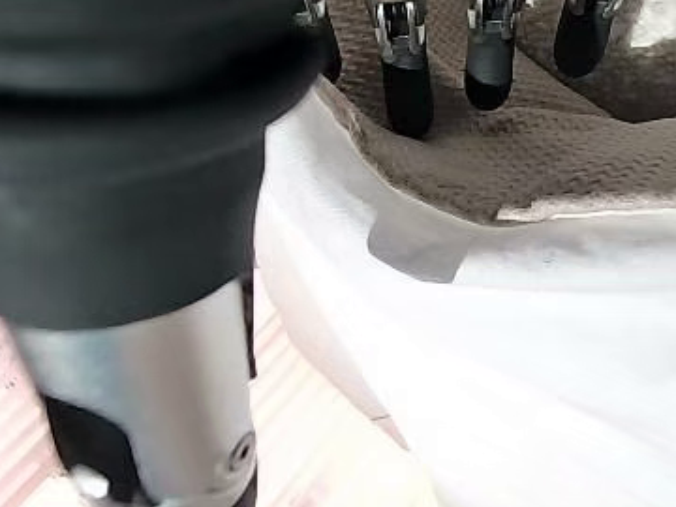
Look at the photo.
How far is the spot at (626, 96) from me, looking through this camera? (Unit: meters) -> approximately 0.18 m
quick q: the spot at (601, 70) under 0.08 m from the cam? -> no
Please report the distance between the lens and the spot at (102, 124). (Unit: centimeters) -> approximately 6 cm
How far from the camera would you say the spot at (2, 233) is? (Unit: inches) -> approximately 3 in
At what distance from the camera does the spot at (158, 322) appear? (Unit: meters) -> approximately 0.08 m
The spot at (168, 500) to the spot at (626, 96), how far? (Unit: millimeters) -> approximately 168 mm
